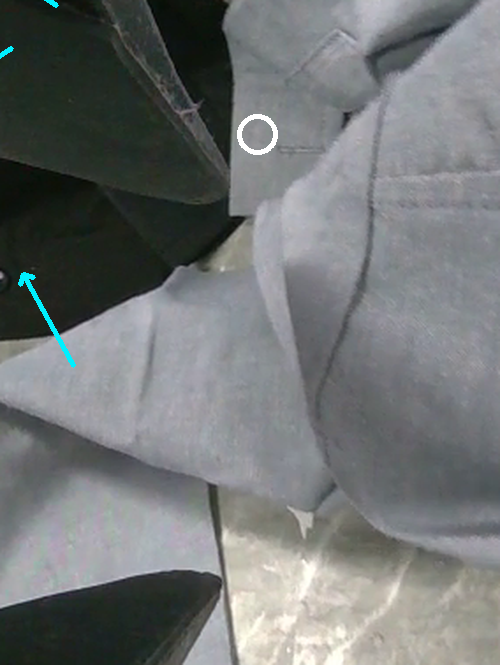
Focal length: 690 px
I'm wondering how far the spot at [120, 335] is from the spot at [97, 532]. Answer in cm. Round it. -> The spot at [97, 532] and the spot at [120, 335] are 8 centimetres apart.
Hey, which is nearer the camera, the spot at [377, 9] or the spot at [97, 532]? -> Of the spot at [377, 9] and the spot at [97, 532], the shallower in depth is the spot at [377, 9].
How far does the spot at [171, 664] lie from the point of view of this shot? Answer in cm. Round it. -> In camera coordinates, the spot at [171, 664] has a depth of 11 centimetres.
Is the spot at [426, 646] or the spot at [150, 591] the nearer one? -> Comparing how far the spot at [426, 646] and the spot at [150, 591] are from the camera, the nearer is the spot at [150, 591].
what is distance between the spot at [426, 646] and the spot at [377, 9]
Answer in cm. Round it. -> The distance of the spot at [426, 646] from the spot at [377, 9] is about 18 centimetres.
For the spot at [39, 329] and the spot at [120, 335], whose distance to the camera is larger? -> Given the spot at [39, 329] and the spot at [120, 335], the farther one from the lens is the spot at [39, 329].
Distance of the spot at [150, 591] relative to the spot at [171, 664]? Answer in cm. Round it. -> The spot at [150, 591] lies at a distance from the spot at [171, 664] of about 3 centimetres.
